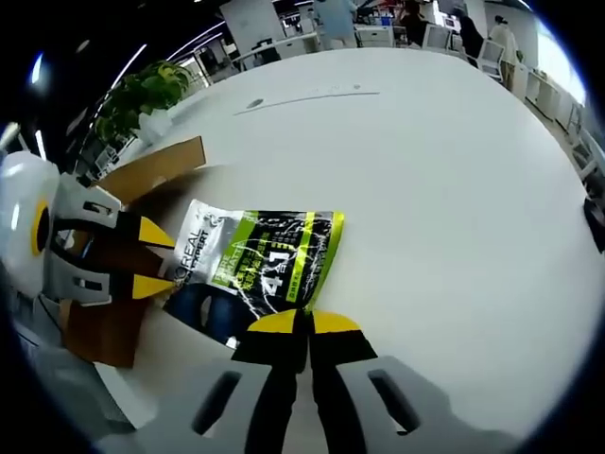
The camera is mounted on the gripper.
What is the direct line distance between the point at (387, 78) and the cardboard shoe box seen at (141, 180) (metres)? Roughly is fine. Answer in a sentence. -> The point at (387, 78) and the cardboard shoe box seen at (141, 180) sit about 0.45 m from each other.
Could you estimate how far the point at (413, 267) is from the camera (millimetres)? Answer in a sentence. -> Measured from the camera, the point at (413, 267) is 121 mm away.
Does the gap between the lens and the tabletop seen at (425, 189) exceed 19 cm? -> No
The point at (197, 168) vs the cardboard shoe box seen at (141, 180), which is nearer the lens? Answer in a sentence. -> Between the point at (197, 168) and the cardboard shoe box seen at (141, 180), the one that comes first in depth is the cardboard shoe box seen at (141, 180).
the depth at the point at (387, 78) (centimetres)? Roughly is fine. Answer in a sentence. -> The z-distance from the camera to the point at (387, 78) is 30 cm.
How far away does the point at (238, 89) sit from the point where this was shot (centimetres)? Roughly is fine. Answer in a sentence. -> The point at (238, 89) sits 51 cm from the camera.
